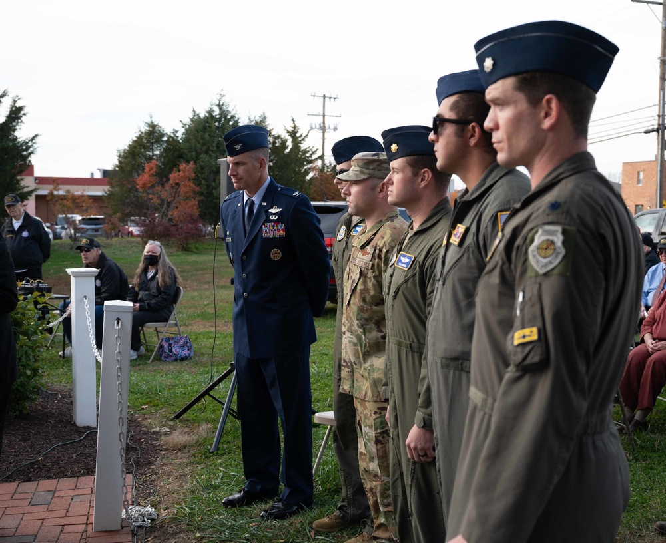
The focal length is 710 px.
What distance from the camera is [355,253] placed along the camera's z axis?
154 inches

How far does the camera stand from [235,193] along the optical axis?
4.84 m

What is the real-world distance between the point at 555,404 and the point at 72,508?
392cm

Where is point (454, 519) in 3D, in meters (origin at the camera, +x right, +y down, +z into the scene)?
(0.30, 0.61, 1.75)

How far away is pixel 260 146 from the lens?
457cm

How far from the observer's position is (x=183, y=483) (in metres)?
5.01

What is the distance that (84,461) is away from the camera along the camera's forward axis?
213 inches

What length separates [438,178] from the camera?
10.5ft

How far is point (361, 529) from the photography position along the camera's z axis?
411cm

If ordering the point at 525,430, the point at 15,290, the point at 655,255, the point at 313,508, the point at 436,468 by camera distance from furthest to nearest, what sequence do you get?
the point at 655,255 > the point at 313,508 > the point at 15,290 > the point at 436,468 > the point at 525,430

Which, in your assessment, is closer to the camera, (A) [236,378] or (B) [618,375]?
(B) [618,375]

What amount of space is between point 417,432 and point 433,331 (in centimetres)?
45

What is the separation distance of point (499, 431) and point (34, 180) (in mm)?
61883

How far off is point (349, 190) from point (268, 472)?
1.91 m

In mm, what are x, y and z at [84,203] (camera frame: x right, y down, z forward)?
(-13940, -3788, 39906)

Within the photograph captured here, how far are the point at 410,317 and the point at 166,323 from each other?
758 cm

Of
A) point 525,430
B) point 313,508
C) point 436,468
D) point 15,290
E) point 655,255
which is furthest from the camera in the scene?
point 655,255

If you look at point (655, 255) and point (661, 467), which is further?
point (655, 255)

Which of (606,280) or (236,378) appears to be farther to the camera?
(236,378)

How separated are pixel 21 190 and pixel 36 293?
23761 mm

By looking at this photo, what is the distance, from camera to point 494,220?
2.13m

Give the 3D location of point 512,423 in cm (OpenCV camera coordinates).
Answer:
(38, 32, 151)

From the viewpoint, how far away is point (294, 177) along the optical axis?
36688 mm
